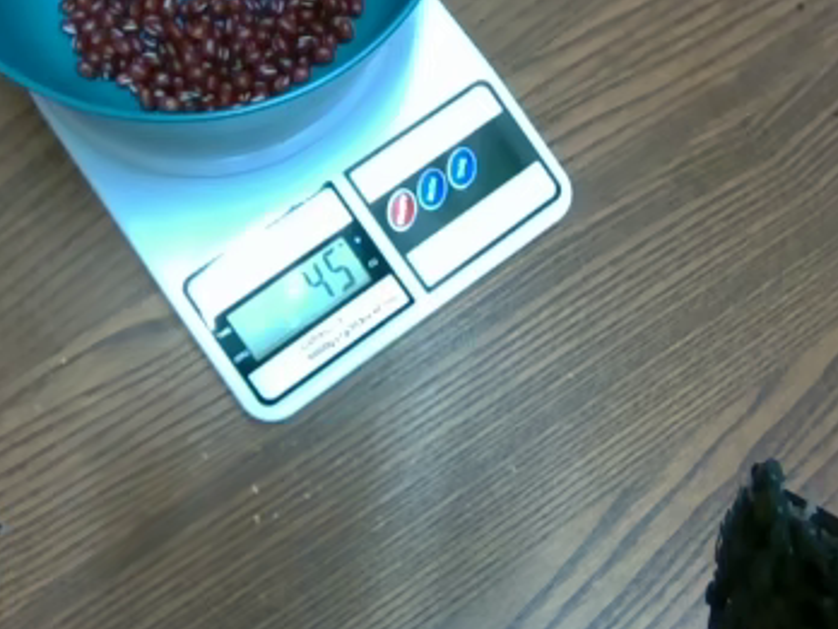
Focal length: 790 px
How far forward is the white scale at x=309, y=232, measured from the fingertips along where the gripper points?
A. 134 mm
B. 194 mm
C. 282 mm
B
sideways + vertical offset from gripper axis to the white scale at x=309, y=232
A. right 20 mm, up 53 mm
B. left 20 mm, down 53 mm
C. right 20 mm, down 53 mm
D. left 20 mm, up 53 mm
B
